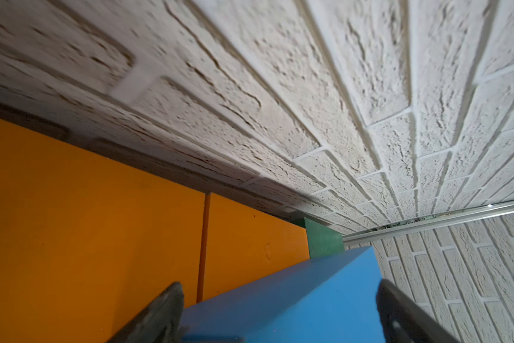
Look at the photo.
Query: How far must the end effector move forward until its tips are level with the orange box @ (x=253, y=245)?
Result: 13.8 cm.
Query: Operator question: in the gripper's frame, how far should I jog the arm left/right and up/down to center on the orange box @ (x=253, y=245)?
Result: Left: 3.8 cm and down: 11.5 cm.
